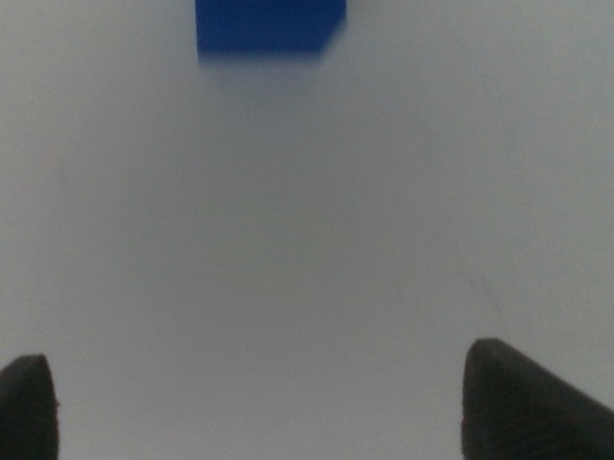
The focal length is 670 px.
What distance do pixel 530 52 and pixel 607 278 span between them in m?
0.097

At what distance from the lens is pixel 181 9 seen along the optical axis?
256mm

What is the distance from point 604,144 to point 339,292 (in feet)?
0.404

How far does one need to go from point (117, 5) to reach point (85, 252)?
3.77 inches

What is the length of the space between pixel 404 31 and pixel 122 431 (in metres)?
0.192

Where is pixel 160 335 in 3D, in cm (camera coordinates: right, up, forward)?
(-5.7, -4.1, 25.7)

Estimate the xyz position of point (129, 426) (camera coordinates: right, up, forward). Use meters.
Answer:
(-0.069, -0.076, 0.256)

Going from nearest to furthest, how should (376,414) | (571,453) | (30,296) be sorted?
(571,453) < (30,296) < (376,414)

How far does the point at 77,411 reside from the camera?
0.252 m

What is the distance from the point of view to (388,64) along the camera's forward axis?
0.269m

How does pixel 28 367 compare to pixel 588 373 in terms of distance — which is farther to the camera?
pixel 588 373

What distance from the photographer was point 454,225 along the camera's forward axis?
27.5 cm

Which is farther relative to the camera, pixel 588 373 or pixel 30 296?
pixel 588 373

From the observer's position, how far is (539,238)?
281 mm

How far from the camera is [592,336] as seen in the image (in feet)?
0.936

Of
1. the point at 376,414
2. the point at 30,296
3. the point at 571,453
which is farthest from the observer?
the point at 376,414

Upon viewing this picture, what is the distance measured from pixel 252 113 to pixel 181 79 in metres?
0.030

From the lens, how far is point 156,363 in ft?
0.842

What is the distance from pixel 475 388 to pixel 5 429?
75mm

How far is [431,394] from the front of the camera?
275 mm

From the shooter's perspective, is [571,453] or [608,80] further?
[608,80]

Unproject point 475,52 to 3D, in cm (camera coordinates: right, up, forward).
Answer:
(6.7, 7.1, 27.5)

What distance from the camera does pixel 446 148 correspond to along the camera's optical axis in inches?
10.78
